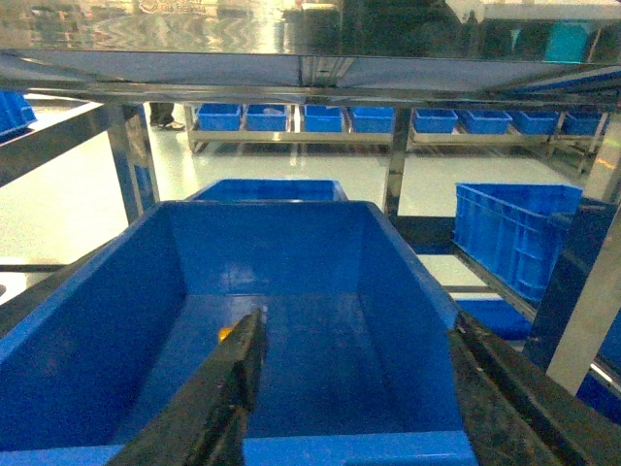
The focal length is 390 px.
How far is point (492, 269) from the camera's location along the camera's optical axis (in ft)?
2.76

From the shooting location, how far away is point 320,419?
1.451 feet

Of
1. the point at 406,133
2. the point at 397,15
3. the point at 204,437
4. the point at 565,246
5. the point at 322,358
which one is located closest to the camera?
the point at 204,437

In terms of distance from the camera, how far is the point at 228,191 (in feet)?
3.39

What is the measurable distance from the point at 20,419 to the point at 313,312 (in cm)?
40.5

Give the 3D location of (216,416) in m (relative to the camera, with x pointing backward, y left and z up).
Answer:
(-0.069, 0.018, -0.031)

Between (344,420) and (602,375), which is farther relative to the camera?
(602,375)

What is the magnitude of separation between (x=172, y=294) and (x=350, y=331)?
276 mm

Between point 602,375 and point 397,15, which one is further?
point 602,375

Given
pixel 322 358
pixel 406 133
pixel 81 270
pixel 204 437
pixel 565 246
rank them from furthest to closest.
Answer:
pixel 406 133, pixel 322 358, pixel 81 270, pixel 565 246, pixel 204 437

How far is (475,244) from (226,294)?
0.59 m

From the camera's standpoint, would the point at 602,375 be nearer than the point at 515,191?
Yes

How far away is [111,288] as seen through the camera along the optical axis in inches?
16.46

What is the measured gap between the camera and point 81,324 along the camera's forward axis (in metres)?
0.36

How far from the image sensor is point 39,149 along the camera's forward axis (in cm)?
69.0

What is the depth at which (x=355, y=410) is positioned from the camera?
45.5 cm

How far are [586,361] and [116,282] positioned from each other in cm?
46.4

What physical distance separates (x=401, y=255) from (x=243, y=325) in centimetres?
35.8

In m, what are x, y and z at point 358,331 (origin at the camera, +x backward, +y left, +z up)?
(-0.582, -0.059, -0.133)

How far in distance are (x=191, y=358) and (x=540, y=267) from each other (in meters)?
0.58

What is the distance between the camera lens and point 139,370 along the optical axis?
18.58 inches

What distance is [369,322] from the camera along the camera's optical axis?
579 millimetres

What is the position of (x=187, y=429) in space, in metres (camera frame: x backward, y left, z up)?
(-0.064, 0.021, -0.031)
